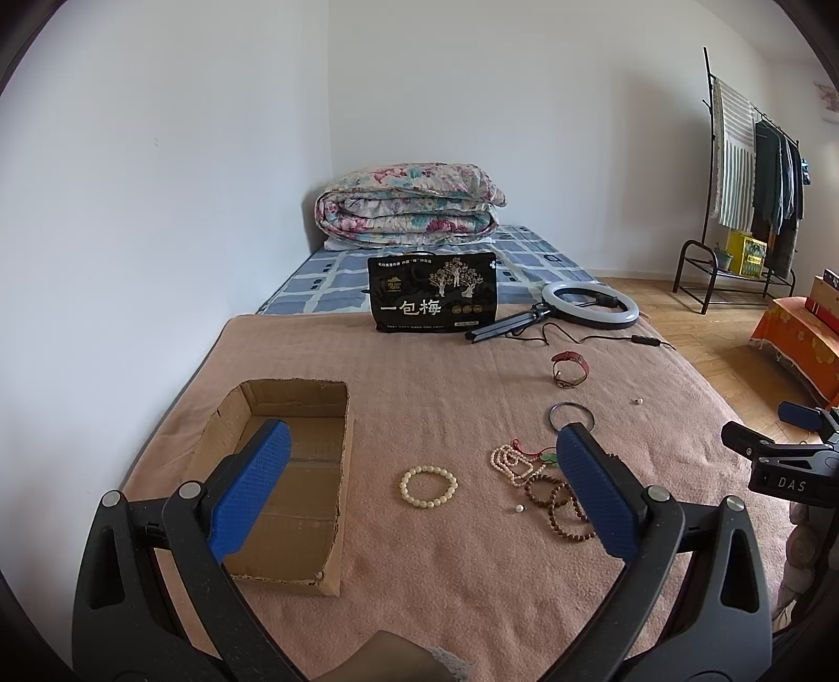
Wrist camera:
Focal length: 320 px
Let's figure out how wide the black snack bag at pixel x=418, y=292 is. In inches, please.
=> Close to 5.8 in.
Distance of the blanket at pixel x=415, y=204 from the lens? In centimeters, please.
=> Estimated at 118.0 cm.
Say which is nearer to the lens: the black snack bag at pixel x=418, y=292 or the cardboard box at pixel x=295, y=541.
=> the cardboard box
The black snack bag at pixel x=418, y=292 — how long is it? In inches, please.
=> close to 9.2 in
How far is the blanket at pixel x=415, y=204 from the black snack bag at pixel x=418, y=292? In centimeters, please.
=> 71.6 cm
